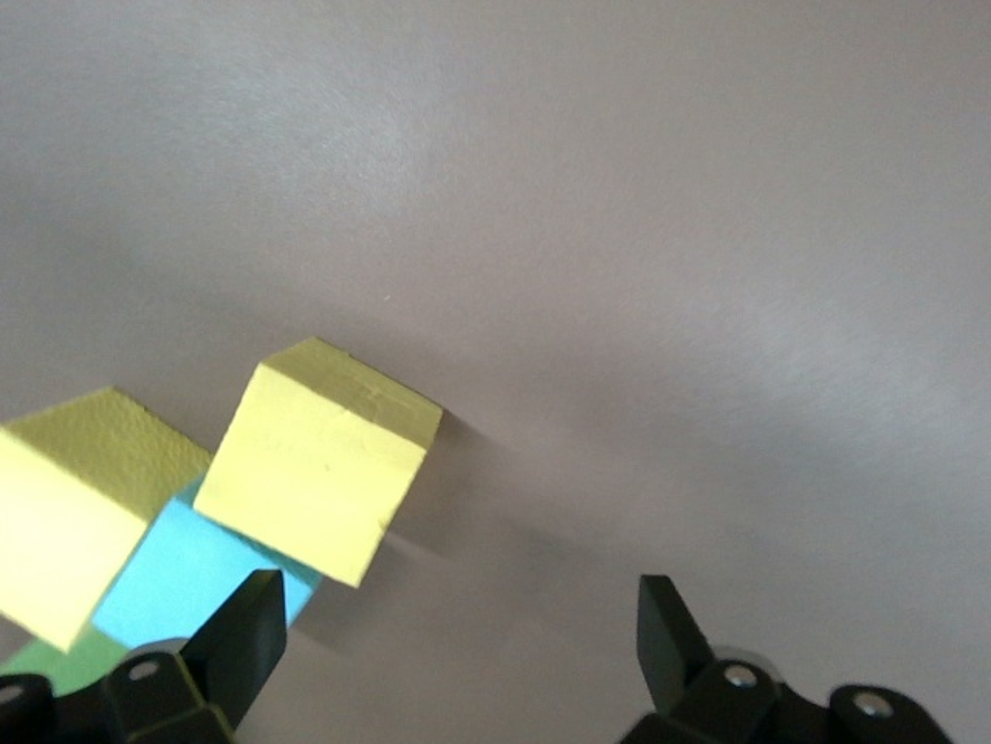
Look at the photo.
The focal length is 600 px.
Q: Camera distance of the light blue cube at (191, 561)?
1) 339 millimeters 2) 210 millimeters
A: 2
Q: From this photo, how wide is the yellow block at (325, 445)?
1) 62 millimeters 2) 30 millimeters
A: 1
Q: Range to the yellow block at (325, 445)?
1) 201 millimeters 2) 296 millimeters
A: 1
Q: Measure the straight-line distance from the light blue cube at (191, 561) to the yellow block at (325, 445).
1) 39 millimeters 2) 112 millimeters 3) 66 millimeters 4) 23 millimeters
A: 3
